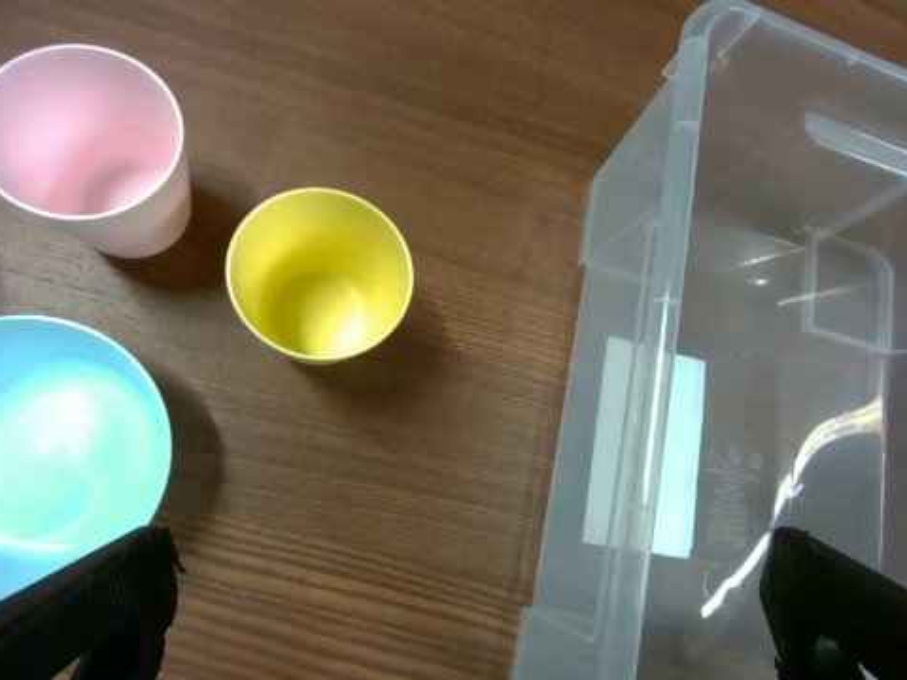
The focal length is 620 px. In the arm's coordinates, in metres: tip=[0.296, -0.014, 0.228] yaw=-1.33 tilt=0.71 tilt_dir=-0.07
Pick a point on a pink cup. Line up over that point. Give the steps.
Pink cup: pixel (76, 119)
Spot straight below the gripper: (357, 497)
Gap right in the picture ~ -0.138 m
Gap up in the picture ~ 0.171 m
Picture right, in the arm's axes = (cos(yaw), sin(yaw)) = (cos(-1.33), sin(-1.33)) = (0.238, -0.971)
Picture up, in the arm's axes = (-sin(yaw), cos(yaw)) = (0.971, 0.238)
Move = gap right * picture right + gap up * picture up = -0.138 * (0.238, -0.971) + 0.171 * (0.971, 0.238) = (0.133, 0.175) m
Goal = tip + move = (0.296, -0.014) + (0.133, 0.175) = (0.429, 0.161) m
Length of the move = sqrt(0.133**2 + 0.175**2) = 0.220 m
Lined up already (within 0.02 m)? 0.220 >= 0.02, so no
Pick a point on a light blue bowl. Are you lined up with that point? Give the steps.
Light blue bowl: pixel (21, 424)
Spot straight below the gripper: (357, 497)
Gap right in the picture ~ -0.159 m
Gap up in the picture ~ 0.034 m
Picture right, in the arm's axes = (cos(yaw), sin(yaw)) = (cos(-1.33), sin(-1.33)) = (0.238, -0.971)
Picture up, in the arm's axes = (-sin(yaw), cos(yaw)) = (0.971, 0.238)
Move = gap right * picture right + gap up * picture up = -0.159 * (0.238, -0.971) + 0.034 * (0.971, 0.238) = (-0.005, 0.162) m
Goal = tip + move = (0.296, -0.014) + (-0.005, 0.162) = (0.291, 0.148) m
Length of the move = sqrt((-0.005)**2 + 0.162**2) = 0.162 m
Lined up (within 0.02 m)? 0.162 >= 0.02, so no
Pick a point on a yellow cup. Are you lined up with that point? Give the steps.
Yellow cup: pixel (318, 265)
Spot straight below the gripper: (357, 497)
Gap right in the picture ~ -0.026 m
Gap up in the picture ~ 0.121 m
Picture right, in the arm's axes = (cos(yaw), sin(yaw)) = (cos(-1.33), sin(-1.33)) = (0.238, -0.971)
Picture up, in the arm's axes = (-sin(yaw), cos(yaw)) = (0.971, 0.238)
Move = gap right * picture right + gap up * picture up = -0.026 * (0.238, -0.971) + 0.121 * (0.971, 0.238) = (0.111, 0.054) m
Goal = tip + move = (0.296, -0.014) + (0.111, 0.054) = (0.407, 0.040) m
Length of the move = sqrt(0.111**2 + 0.054**2) = 0.123 m
Lined up (within 0.02 m)? 0.123 >= 0.02, so no
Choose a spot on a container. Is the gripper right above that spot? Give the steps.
Container: pixel (832, 237)
Spot straight below the gripper: (357, 497)
Gap right in the picture ~ 0.314 m
Gap up in the picture ~ 0.172 m
Picture right, in the arm's axes = (cos(yaw), sin(yaw)) = (cos(-1.33), sin(-1.33)) = (0.238, -0.971)
Picture up, in the arm's axes = (-sin(yaw), cos(yaw)) = (0.971, 0.238)
Move = gap right * picture right + gap up * picture up = 0.314 * (0.238, -0.971) + 0.172 * (0.971, 0.238) = (0.242, -0.264) m
Goal = tip + move = (0.296, -0.014) + (0.242, -0.264) = (0.538, -0.278) m
Length of the move = sqrt(0.242**2 + (-0.264)**2) = 0.358 m
Lined up (within 0.02 m)? 0.358 >= 0.02, so no
